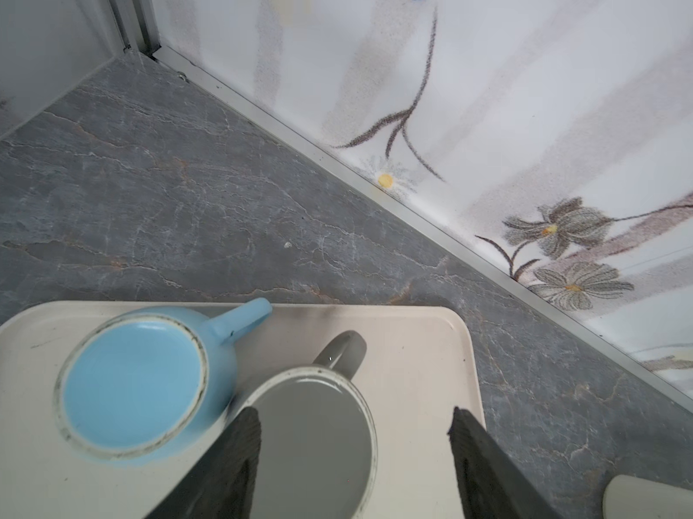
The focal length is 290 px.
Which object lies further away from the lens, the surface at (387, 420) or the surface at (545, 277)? The surface at (545, 277).
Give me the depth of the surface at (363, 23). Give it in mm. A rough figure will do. ~243 millimeters.
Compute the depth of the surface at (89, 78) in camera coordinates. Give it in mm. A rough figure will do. ~278 millimeters.
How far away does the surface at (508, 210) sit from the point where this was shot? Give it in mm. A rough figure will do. ~330 millimeters.
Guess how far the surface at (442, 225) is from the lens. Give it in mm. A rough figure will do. ~385 millimeters.
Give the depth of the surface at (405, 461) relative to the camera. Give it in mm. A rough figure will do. ~259 millimeters.
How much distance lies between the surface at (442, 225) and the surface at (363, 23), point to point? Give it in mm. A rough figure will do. ~233 millimeters.
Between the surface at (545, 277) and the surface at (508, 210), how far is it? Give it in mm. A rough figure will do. ~127 millimeters.
